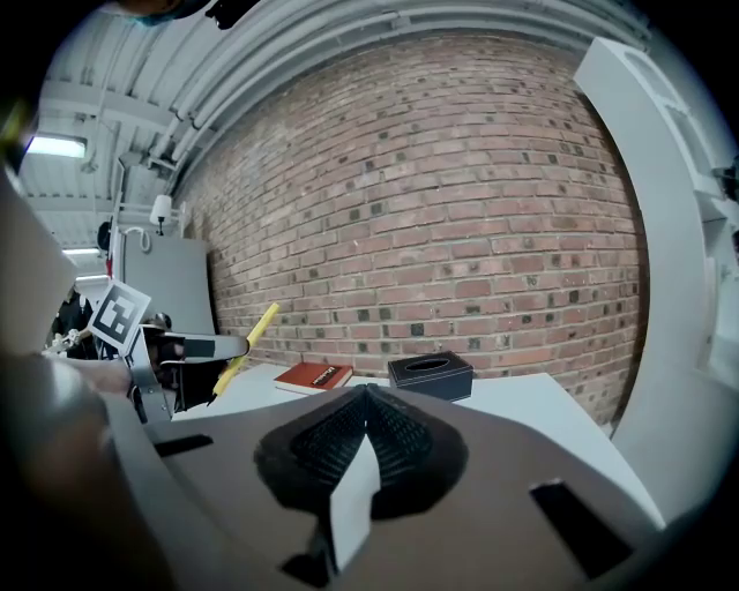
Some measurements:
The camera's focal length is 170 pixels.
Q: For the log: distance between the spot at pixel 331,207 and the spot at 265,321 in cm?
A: 51.6
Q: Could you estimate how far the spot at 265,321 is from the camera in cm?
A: 21.6
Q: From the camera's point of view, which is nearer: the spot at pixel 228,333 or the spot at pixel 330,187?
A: spot at pixel 330,187
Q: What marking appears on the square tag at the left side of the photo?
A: A black-and-white fiducial marker pattern.
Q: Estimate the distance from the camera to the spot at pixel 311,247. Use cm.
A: 62.8
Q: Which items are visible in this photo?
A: A table, a red book, a dark tissue box, a brick wall, a white shelving unit, a wall-side lamp and a gripper holding a yellow object are visible.
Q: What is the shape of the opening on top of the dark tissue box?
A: An elongated oval.
